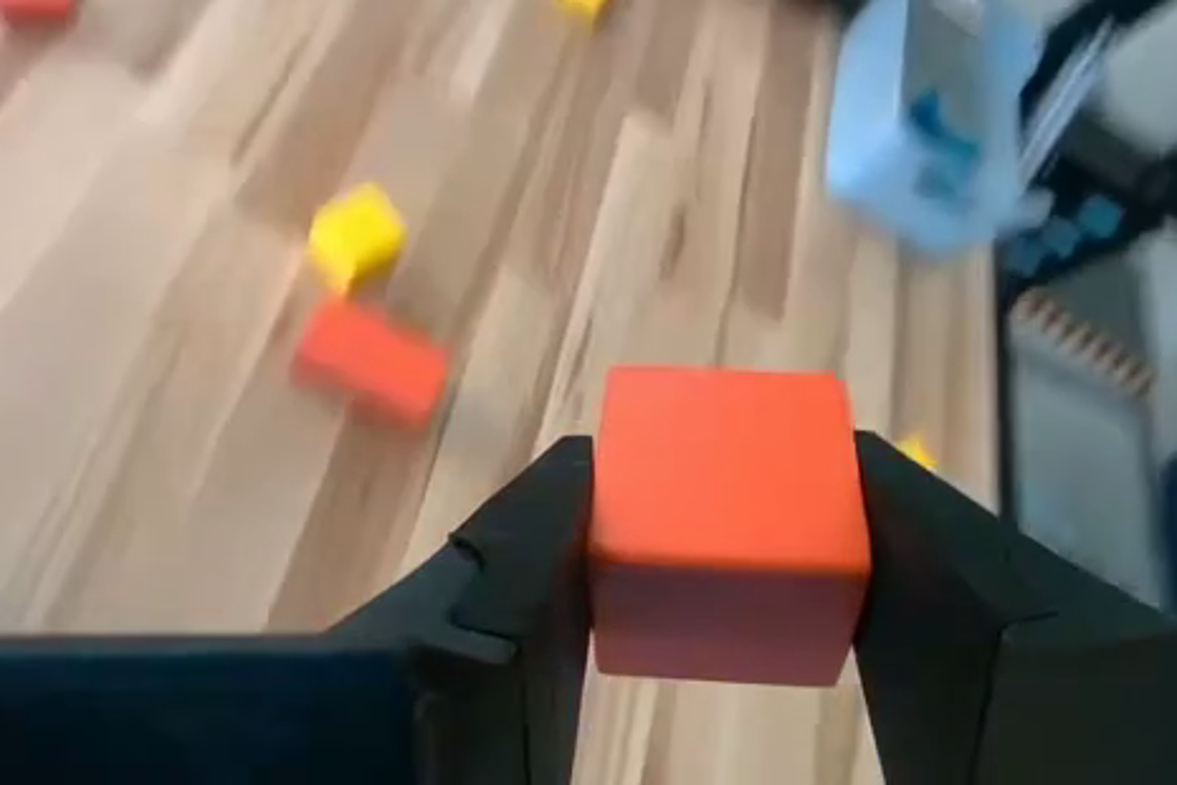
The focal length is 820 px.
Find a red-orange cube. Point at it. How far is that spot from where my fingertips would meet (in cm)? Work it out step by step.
Where the fingertips would meet: at (714, 480), depth ≈ 11.0 cm
Red-orange cube: at (727, 505), depth ≈ 9.3 cm
Forward = object depth − fingertip depth = 9.3 − 11.0 = -1.7 cm
Right of the fingertips ≈ 0.0 cm
Down from the fingertips ≈ 0.0 cm
Straight-line distance = √(forward² + right² + down²) = √((-1.7)² + 0.0² + 0.0²) = 1.7 cm
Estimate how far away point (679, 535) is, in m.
0.091
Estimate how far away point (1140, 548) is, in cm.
200.2
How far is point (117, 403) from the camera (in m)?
0.325
